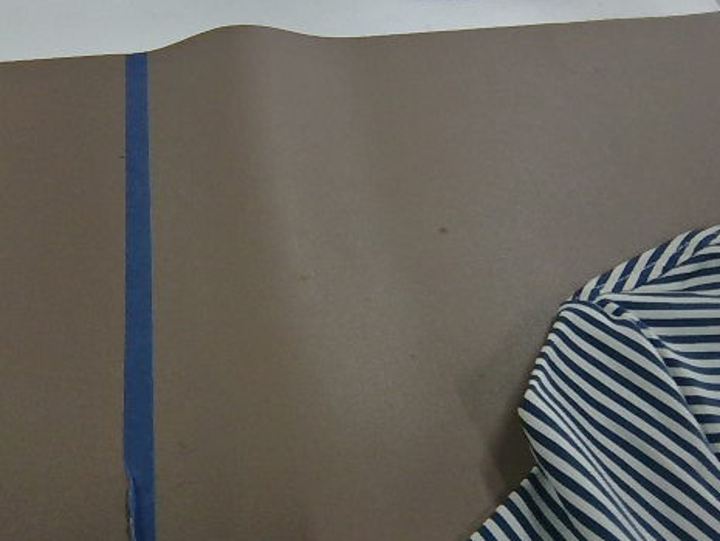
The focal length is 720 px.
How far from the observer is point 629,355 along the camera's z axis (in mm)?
252

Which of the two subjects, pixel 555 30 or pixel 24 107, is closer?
pixel 24 107

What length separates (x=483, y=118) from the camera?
327mm

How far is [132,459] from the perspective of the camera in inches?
9.21

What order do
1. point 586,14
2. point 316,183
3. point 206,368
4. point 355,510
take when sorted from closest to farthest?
point 355,510
point 206,368
point 316,183
point 586,14

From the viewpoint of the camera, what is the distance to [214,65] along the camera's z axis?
330 mm

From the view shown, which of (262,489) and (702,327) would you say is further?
(702,327)

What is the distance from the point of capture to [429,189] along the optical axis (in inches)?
11.95

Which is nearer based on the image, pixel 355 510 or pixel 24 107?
pixel 355 510

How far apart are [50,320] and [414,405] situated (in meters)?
0.136

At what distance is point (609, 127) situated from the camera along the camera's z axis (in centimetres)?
33.0

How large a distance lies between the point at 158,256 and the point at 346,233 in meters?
0.074

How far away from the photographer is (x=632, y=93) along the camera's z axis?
342mm

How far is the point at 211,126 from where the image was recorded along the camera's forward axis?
1.025 feet

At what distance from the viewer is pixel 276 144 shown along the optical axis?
0.309m

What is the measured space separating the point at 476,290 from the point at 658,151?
11.5 centimetres

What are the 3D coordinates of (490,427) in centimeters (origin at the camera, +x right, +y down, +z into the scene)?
(4.5, 5.4, 25.0)

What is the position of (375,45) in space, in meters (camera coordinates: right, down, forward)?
(0.007, -0.108, 0.347)

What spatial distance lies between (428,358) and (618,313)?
70mm

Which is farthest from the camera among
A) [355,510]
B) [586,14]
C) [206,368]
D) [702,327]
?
[586,14]

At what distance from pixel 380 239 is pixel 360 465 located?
0.092 metres

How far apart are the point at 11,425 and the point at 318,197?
0.143m

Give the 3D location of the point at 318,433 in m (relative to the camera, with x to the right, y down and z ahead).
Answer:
(-0.014, 0.055, 0.243)
